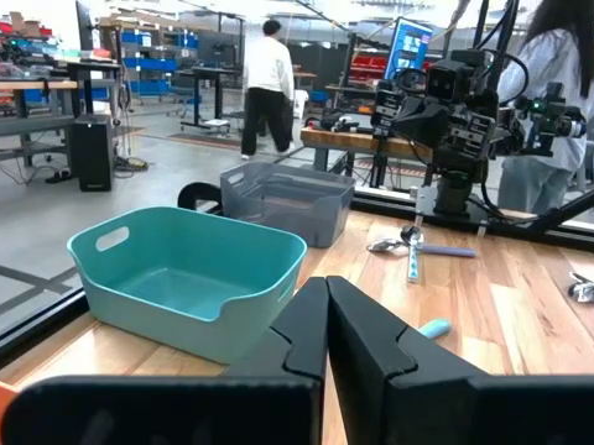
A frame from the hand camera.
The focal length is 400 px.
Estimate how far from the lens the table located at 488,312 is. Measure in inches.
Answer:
18.2 inches
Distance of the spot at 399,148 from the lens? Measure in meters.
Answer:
1.675 meters
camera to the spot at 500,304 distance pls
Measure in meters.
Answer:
0.483 meters
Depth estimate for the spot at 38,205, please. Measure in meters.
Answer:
2.853 meters
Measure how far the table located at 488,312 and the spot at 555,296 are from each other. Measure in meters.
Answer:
0.121 meters
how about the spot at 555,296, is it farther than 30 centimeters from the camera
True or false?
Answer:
true
